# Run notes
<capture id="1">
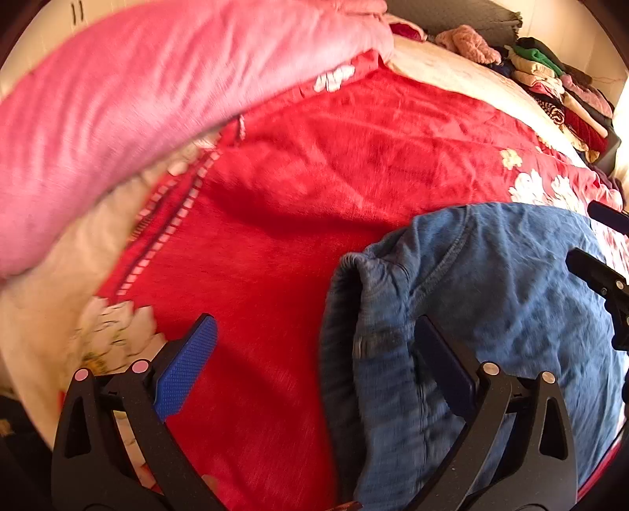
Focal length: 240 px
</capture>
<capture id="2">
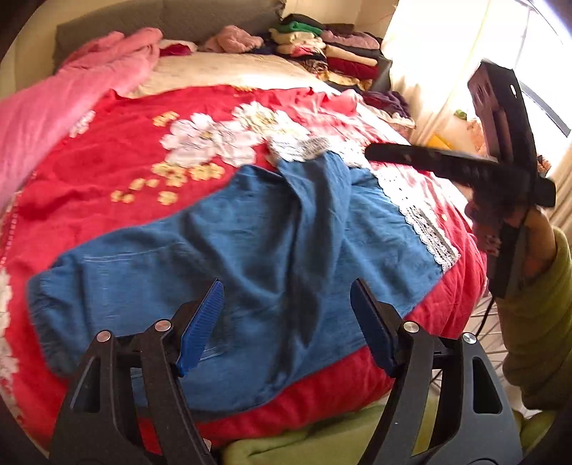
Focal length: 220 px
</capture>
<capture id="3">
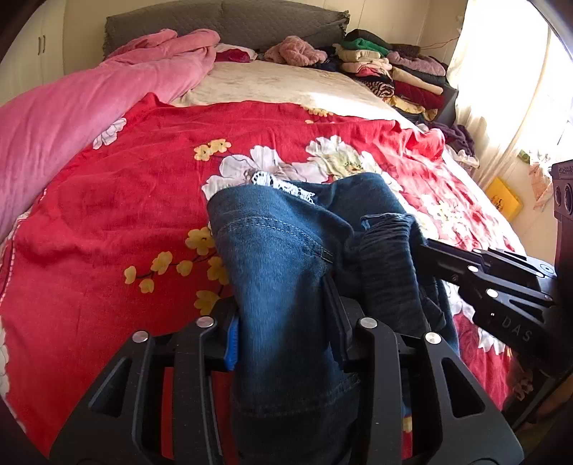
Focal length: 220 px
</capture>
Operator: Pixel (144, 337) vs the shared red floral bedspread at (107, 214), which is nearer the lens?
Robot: pixel (144, 337)
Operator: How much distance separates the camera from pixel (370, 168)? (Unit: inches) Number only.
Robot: 13.1
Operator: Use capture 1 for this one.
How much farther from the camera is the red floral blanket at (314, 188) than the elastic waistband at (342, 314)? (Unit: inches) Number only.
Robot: 2.1
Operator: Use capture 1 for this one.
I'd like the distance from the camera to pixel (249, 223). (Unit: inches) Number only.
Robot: 6.8
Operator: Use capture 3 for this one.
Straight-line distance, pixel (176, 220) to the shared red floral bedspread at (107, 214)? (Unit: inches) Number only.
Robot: 3.4
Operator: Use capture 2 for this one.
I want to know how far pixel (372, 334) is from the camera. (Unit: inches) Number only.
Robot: 3.2
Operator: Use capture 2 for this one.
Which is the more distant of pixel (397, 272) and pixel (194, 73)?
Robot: pixel (194, 73)
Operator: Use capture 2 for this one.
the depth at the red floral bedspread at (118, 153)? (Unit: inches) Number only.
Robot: 9.8
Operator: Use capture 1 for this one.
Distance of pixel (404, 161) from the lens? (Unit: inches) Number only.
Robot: 7.2
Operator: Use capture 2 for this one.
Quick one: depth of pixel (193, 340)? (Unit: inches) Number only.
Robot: 2.9
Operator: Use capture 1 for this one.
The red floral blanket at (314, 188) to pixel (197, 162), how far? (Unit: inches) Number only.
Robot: 4.0
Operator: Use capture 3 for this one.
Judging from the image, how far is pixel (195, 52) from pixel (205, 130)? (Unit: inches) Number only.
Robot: 39.7
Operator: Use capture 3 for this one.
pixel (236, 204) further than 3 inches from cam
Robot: yes
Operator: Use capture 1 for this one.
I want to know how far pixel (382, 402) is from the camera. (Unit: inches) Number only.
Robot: 3.7
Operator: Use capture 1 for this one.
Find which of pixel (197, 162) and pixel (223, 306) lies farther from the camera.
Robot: pixel (197, 162)
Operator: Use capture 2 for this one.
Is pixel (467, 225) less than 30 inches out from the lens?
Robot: yes
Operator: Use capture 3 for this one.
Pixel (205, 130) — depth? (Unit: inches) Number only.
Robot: 12.3
